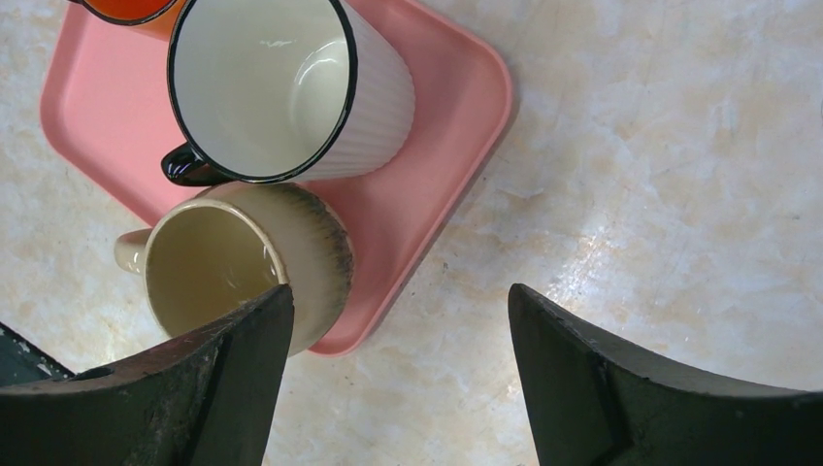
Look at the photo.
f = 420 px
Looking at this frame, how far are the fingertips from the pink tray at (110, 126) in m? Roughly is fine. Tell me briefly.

Something like 0.30 m.

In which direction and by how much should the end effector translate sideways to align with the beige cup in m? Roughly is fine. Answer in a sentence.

I'd say 0.11 m to the left.

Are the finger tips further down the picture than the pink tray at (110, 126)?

Yes.

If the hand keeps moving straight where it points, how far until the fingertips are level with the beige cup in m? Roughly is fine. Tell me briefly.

0.05 m or so.

